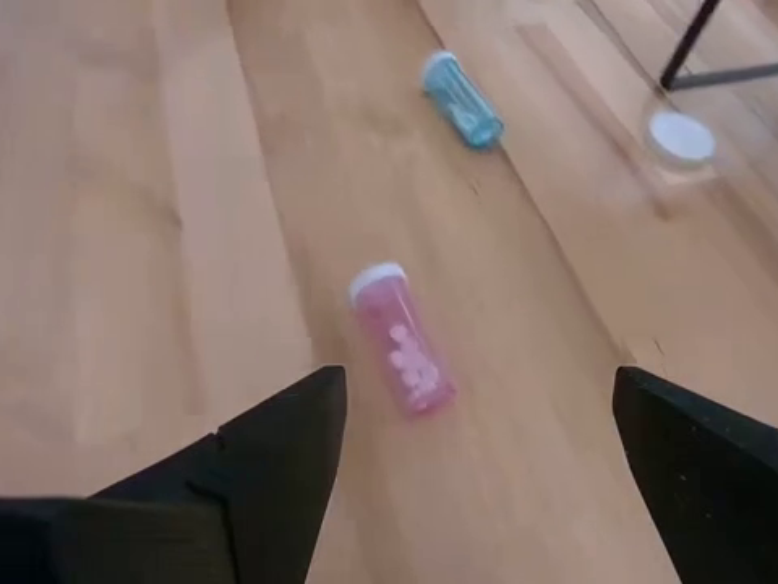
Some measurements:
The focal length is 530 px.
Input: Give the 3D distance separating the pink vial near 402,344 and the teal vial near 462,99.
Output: 16.7cm.
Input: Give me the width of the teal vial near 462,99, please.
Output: 2.5cm.
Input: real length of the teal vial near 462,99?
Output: 6.7cm.
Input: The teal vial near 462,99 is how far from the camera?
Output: 31.7cm.
